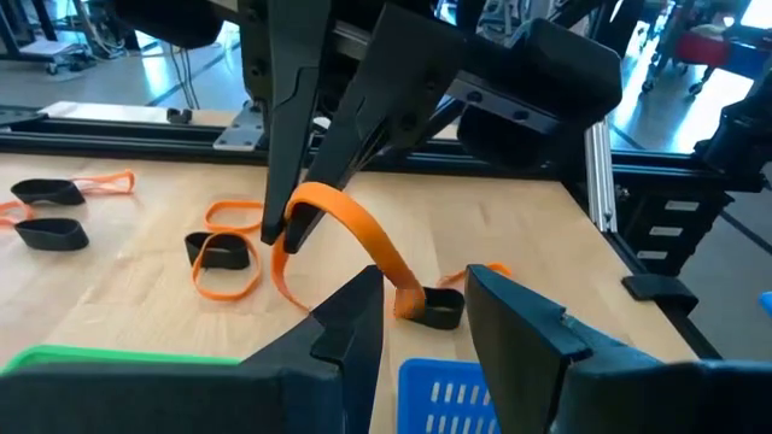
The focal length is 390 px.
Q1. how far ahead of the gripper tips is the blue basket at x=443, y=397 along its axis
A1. 2.7 inches

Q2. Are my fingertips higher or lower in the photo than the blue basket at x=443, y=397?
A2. Higher

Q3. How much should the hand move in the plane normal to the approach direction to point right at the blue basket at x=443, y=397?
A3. Right by 0.7 inches, down by 4.2 inches

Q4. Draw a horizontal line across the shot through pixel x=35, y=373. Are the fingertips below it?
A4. No

